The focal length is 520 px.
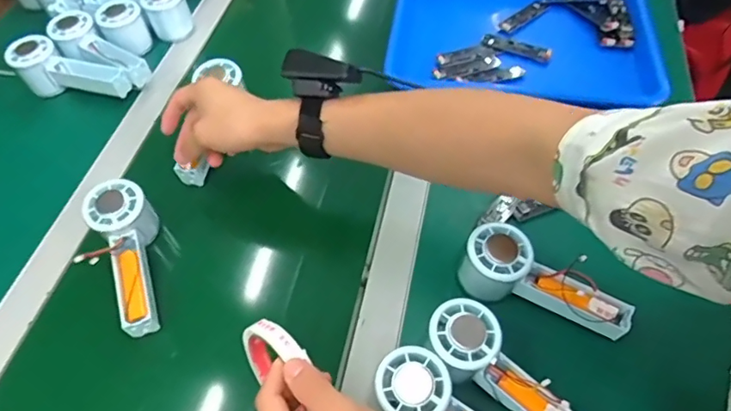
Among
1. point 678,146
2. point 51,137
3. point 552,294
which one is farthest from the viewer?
point 51,137

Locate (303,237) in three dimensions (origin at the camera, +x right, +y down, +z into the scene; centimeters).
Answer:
(-8.0, 4.1, 67.0)

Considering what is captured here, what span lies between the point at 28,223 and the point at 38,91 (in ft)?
0.631

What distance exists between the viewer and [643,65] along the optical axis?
25.14 inches

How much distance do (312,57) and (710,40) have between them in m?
1.041

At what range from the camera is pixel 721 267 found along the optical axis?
29.6 centimetres

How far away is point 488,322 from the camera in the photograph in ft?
1.386

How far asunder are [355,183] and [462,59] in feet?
0.720

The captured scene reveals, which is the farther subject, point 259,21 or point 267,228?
point 259,21

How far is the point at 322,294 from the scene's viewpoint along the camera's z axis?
70.5cm

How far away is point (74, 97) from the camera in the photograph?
0.679 metres

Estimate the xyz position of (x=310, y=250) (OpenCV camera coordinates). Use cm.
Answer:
(-7.2, 5.9, 67.7)

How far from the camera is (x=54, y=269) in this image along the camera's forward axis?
530mm

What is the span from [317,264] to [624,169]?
1.447ft

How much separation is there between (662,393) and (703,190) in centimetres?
25.0

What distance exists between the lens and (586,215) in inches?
13.89

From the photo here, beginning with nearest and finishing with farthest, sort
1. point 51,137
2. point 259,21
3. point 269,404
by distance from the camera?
point 269,404 → point 51,137 → point 259,21

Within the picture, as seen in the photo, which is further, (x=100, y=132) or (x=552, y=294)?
(x=100, y=132)

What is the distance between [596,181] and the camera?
1.094 ft

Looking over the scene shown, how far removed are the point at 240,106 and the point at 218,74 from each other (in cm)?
12.8

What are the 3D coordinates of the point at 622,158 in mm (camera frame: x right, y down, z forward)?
(156, -29, 318)

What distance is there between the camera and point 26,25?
79.9cm
